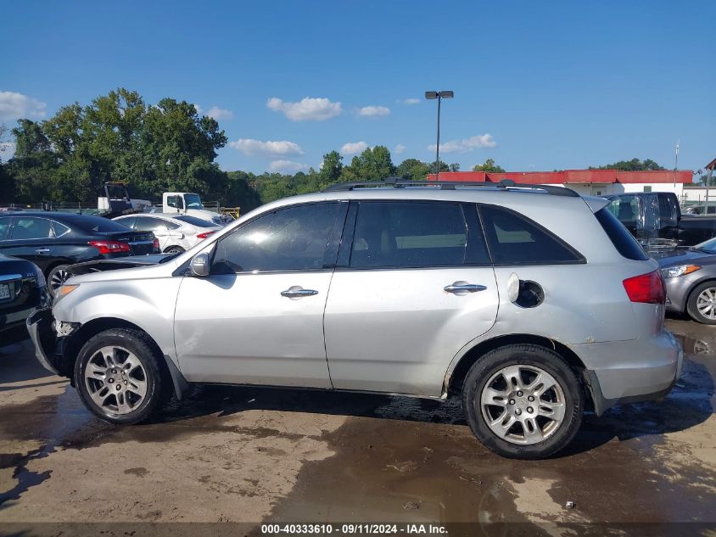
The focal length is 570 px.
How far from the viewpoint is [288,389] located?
4325 mm

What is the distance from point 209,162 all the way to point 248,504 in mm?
56359

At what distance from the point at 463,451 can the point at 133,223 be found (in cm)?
1351

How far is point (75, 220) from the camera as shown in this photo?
9762 millimetres

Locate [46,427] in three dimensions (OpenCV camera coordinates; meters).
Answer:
(-2.49, 1.27, 4.52)

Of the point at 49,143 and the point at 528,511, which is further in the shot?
the point at 49,143

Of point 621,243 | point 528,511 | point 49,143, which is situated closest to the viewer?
point 528,511

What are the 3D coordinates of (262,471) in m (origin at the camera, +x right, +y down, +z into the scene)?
(-0.63, 1.35, 3.75)

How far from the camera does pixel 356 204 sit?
4273 mm

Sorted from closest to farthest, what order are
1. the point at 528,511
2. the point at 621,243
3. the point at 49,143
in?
1. the point at 528,511
2. the point at 621,243
3. the point at 49,143

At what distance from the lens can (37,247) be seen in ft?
30.7

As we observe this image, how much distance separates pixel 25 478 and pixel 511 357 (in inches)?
129

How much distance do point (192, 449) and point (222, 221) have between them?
21.2 meters

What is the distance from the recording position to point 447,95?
74.5 ft

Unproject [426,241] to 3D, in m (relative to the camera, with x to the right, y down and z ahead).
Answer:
(0.49, -0.20, 4.09)

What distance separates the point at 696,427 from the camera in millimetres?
4459

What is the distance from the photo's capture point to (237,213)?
125 ft

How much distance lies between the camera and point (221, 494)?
11.4ft

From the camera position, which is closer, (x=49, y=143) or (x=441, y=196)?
(x=441, y=196)

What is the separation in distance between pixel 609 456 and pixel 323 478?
6.54 ft

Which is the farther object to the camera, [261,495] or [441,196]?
[441,196]

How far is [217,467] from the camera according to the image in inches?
150

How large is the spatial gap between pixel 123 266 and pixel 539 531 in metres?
4.32
